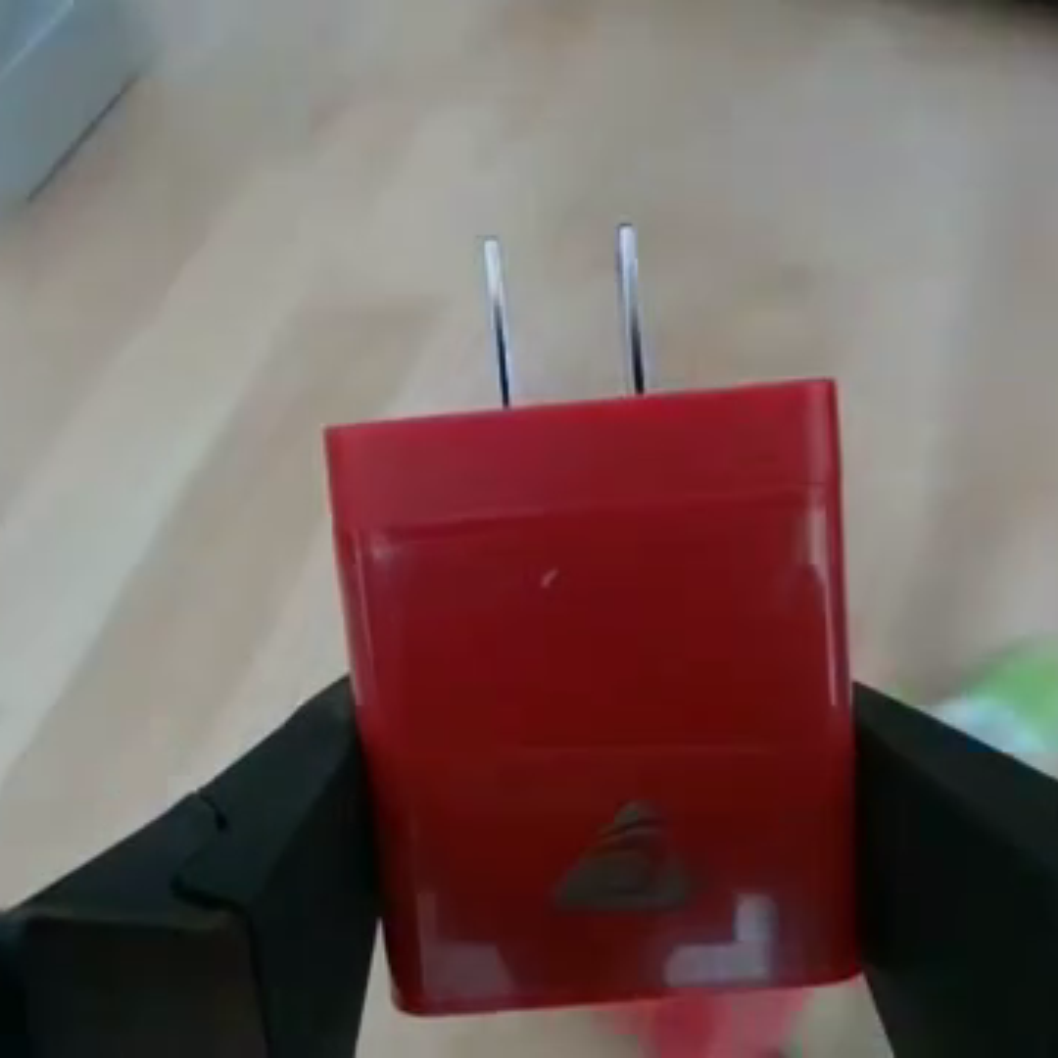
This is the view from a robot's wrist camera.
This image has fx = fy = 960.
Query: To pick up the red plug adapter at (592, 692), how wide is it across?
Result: 4.4 cm or so.
